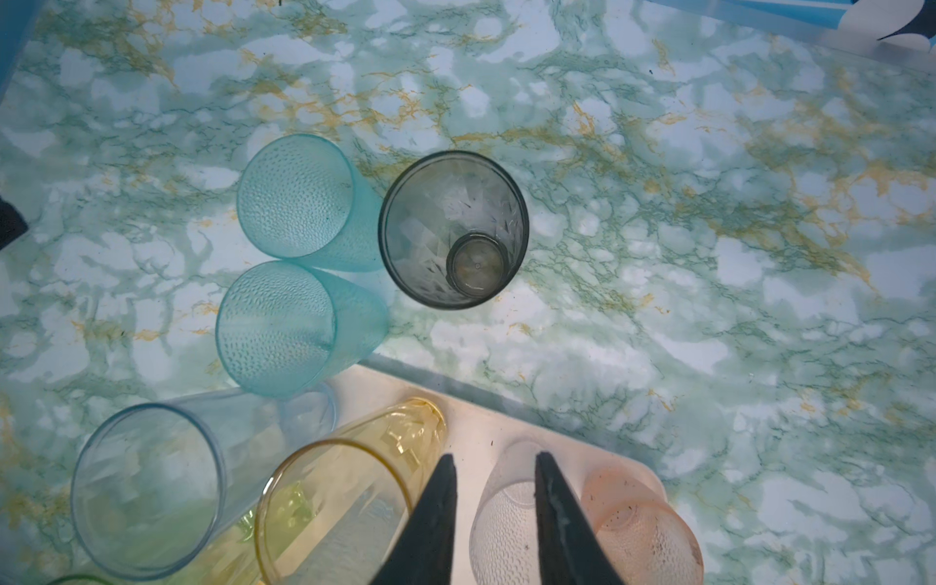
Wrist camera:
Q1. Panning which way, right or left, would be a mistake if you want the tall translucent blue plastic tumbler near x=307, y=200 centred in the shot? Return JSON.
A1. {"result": "right"}

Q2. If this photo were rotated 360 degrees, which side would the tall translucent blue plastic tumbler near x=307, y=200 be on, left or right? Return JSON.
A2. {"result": "left"}

